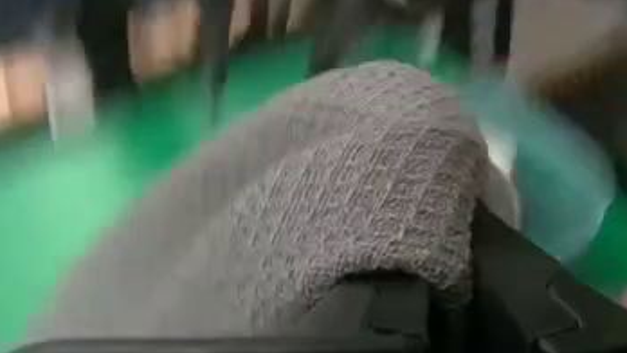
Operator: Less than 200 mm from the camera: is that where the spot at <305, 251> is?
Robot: yep
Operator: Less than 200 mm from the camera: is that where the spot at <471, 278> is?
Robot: yep
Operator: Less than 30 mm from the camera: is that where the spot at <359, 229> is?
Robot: nope
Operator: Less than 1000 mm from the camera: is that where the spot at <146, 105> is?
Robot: yep
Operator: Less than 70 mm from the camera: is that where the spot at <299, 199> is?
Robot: nope
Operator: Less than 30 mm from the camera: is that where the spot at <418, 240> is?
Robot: nope
